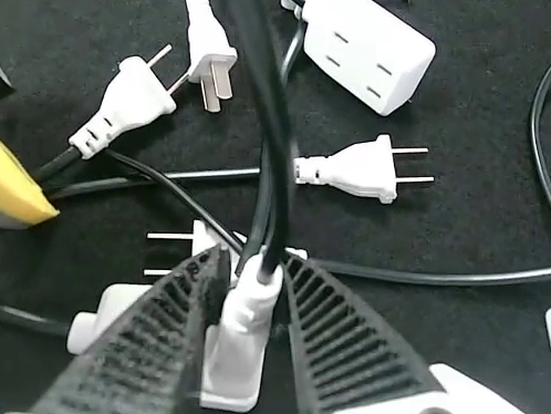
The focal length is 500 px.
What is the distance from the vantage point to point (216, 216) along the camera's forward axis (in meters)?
0.18

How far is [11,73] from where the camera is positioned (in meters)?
0.20

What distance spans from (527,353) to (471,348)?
0.02 metres

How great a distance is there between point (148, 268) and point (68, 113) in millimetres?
75

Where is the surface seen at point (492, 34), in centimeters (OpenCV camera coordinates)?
(10.3, -8.2, 23.6)

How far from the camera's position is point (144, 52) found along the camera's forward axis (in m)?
0.22

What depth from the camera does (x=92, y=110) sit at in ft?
0.66

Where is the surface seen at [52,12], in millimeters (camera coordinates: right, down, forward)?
(-99, -86, 223)

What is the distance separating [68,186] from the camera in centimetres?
18.0

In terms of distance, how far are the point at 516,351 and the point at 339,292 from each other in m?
0.09

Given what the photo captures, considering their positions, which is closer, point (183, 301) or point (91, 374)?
point (91, 374)

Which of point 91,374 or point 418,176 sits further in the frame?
point 418,176

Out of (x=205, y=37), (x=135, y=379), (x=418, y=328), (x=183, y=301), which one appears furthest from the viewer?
(x=205, y=37)

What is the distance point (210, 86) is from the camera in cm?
20.2

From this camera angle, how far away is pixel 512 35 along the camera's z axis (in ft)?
0.78

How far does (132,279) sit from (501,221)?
13.6 cm

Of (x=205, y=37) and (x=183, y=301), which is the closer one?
(x=183, y=301)

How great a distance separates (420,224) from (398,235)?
1.0cm

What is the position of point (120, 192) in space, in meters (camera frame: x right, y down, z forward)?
(-0.057, -0.005, 0.184)

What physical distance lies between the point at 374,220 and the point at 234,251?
2.19 inches

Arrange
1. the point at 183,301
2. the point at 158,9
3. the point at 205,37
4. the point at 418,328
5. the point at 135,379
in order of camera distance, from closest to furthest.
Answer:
1. the point at 135,379
2. the point at 183,301
3. the point at 418,328
4. the point at 205,37
5. the point at 158,9

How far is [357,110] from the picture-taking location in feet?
0.69

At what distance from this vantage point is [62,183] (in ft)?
0.60
